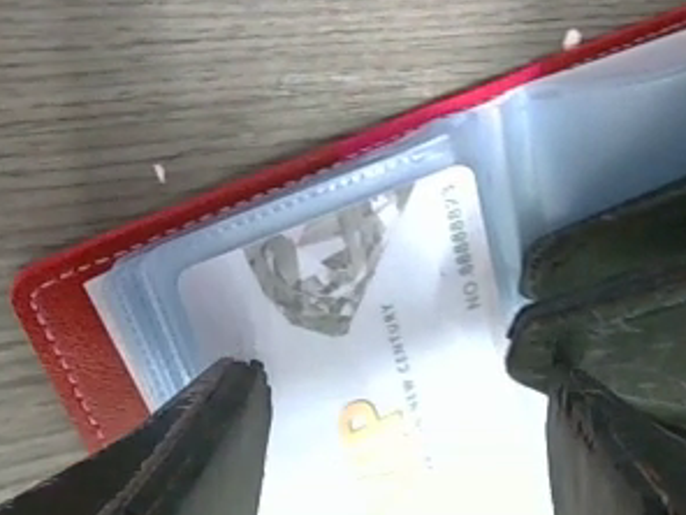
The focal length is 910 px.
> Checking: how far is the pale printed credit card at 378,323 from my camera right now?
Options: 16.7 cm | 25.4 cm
16.7 cm
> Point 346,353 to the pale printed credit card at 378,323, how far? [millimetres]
8 mm
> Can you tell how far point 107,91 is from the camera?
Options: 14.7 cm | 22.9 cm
14.7 cm
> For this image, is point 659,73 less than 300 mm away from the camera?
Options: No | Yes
Yes
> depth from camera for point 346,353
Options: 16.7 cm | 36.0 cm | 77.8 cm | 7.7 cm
16.7 cm
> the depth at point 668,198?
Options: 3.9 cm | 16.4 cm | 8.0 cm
16.4 cm
